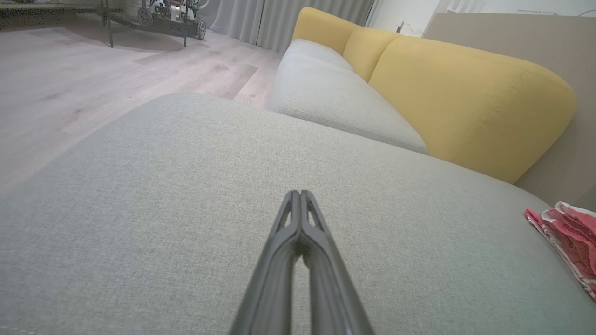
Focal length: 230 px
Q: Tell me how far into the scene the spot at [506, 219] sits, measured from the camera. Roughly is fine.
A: From the viewpoint of this photo, the spot at [506, 219] is 0.40 m away.
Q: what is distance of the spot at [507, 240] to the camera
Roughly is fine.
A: The estimated depth of the spot at [507, 240] from the camera is 0.35 m.
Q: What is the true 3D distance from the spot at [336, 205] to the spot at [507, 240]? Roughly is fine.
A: The 3D distance between the spot at [336, 205] and the spot at [507, 240] comes to 0.30 m.
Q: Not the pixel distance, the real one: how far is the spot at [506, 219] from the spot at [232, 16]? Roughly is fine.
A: The actual distance between the spot at [506, 219] and the spot at [232, 16] is close to 4.03 m.
